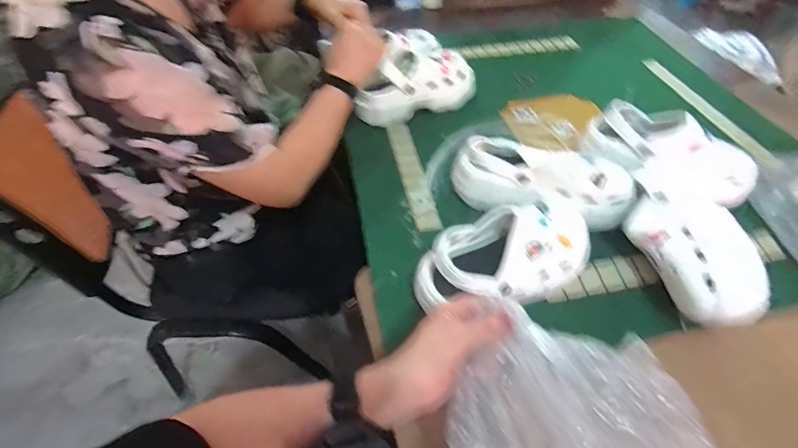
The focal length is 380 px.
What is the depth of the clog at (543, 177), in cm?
59.6
